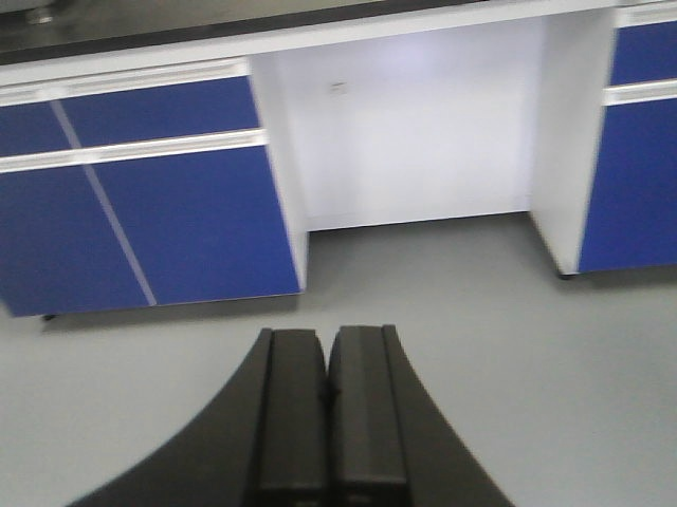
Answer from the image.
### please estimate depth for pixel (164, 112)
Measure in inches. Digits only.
39.7

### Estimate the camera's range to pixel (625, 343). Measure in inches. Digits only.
46.0

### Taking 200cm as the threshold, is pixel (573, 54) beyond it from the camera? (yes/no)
no

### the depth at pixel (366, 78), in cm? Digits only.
129.3

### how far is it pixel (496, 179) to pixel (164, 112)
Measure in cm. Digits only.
90.5

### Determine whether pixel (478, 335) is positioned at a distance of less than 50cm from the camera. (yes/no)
no

